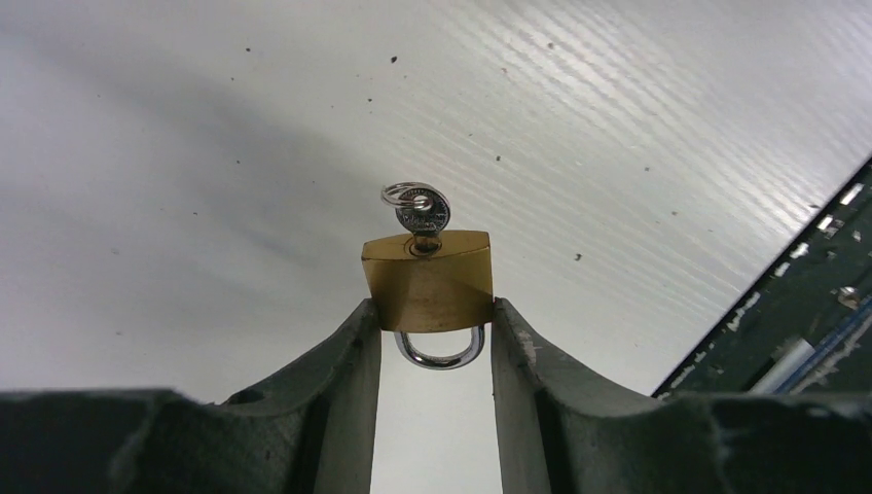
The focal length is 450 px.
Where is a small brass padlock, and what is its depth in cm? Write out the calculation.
Pixel: (425, 265)
Endpoints: (367, 278), (490, 272)
Size in the image = √((490 − 367)² + (278 − 272)²) = 123 px
Real size ≈ 3.6 cm
Depth = focal length × real size / size in the image = 450 × 3.6 / 123 = 13.2 cm
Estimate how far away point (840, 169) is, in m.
0.210
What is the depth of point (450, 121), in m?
0.185
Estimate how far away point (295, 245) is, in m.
0.201
